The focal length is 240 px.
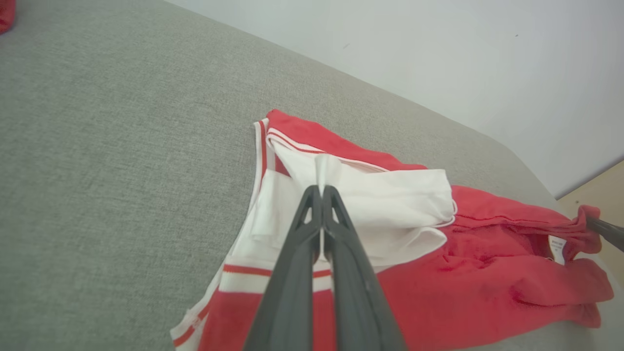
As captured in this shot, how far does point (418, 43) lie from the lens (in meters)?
0.55

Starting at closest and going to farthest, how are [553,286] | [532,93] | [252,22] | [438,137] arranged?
[553,286]
[438,137]
[252,22]
[532,93]

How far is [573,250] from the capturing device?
0.28 m

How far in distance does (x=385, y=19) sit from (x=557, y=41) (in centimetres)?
46.7

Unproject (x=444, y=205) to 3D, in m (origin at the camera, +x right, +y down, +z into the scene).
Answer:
(0.092, 0.014, 0.165)

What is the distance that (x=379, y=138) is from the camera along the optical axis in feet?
0.92

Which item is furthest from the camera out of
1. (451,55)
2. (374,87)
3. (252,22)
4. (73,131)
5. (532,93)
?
(532,93)

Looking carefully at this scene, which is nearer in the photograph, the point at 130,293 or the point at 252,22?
the point at 130,293

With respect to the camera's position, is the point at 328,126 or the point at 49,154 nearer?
the point at 49,154

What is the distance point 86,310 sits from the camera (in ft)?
0.34

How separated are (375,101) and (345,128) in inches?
5.18

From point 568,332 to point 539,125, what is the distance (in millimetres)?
792

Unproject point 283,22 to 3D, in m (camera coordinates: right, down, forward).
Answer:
(-0.063, -0.354, 0.501)

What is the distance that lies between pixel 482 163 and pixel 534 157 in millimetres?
739

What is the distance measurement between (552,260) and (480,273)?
0.15 metres

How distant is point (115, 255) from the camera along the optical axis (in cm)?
11.9

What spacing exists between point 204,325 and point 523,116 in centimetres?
99.1

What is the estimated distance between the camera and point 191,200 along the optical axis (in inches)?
5.81

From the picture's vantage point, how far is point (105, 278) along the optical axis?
113mm

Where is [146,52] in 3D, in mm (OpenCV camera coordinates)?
(-152, -122, 210)

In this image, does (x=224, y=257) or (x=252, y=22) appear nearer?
(x=224, y=257)

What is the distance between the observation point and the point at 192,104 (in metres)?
0.19

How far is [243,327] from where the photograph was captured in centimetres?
12.5
